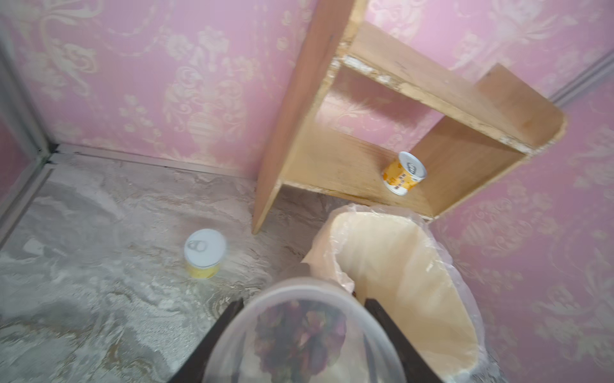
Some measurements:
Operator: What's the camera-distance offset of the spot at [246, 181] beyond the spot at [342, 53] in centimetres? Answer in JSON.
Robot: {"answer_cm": 38.3}
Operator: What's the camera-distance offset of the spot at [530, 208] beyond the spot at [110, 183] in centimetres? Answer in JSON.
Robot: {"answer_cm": 17.7}
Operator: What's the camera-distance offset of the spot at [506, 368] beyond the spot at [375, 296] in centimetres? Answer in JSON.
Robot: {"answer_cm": 19.5}
